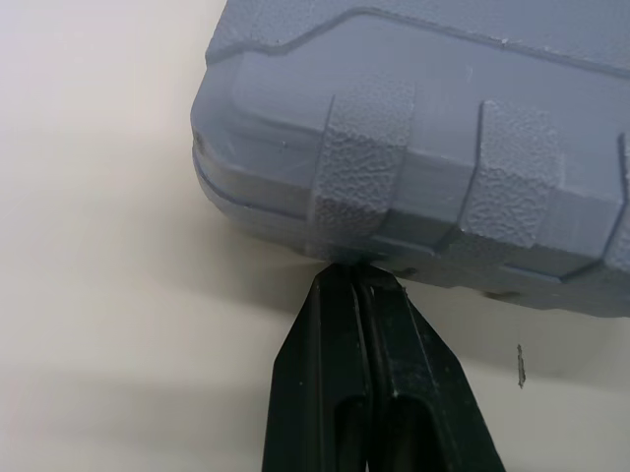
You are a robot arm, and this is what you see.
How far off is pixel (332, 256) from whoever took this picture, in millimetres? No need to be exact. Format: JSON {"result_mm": 83}
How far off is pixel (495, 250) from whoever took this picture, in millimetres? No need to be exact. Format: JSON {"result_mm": 64}
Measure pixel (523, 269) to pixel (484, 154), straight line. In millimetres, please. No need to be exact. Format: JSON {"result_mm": 24}
